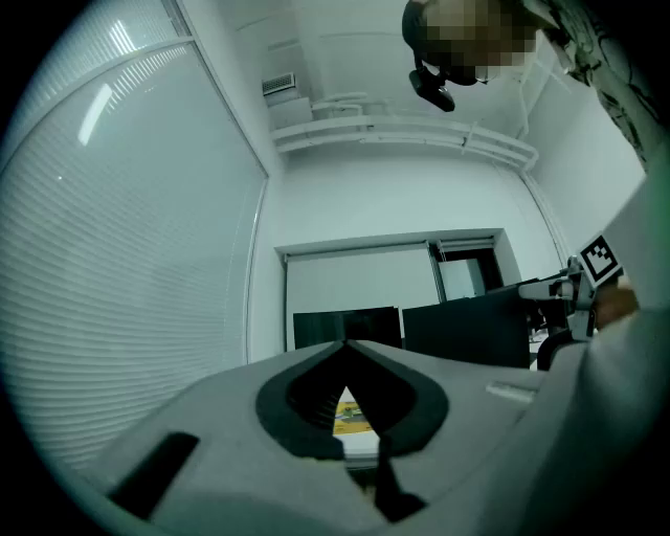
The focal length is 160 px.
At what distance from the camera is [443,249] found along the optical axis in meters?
1.27

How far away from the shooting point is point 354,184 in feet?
4.52

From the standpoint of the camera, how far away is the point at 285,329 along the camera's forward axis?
1.26m

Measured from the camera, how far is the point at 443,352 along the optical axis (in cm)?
55.2

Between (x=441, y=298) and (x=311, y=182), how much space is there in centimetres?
158.7

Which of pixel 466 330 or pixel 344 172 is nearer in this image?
pixel 466 330

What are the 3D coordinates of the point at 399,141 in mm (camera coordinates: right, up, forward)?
(600, 1230, 1262)

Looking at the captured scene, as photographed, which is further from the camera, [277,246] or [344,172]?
[344,172]

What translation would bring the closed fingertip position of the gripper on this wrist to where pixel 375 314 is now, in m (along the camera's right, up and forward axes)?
(0.197, -0.214, 0.733)

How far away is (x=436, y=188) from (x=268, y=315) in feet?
5.96

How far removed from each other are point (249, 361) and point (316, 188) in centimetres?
148.0

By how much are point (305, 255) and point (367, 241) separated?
552mm

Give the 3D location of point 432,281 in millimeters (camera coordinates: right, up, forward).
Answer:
(776, -120, 1183)

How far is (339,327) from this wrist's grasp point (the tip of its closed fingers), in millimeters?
792

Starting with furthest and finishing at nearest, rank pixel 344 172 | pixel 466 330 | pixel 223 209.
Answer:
pixel 344 172
pixel 223 209
pixel 466 330

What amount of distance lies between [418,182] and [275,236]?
55.30 inches

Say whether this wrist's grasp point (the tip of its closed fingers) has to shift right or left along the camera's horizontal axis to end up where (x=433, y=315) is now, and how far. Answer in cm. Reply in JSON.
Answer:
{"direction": "right", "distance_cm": 42.1}

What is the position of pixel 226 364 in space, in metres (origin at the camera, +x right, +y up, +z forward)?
(-0.569, -0.502, 0.629)

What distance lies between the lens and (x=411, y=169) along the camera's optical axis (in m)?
1.38

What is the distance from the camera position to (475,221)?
1.13m

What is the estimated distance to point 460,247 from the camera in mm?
1267

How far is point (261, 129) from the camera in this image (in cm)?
99.2

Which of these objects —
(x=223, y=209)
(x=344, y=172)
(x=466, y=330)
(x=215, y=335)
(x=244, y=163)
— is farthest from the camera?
(x=344, y=172)

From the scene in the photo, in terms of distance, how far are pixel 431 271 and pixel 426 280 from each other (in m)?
0.09

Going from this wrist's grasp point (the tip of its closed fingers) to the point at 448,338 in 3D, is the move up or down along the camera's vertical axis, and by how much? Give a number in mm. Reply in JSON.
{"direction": "down", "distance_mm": 250}

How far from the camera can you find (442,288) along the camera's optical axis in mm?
1204

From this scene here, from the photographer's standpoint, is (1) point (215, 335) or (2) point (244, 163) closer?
(1) point (215, 335)
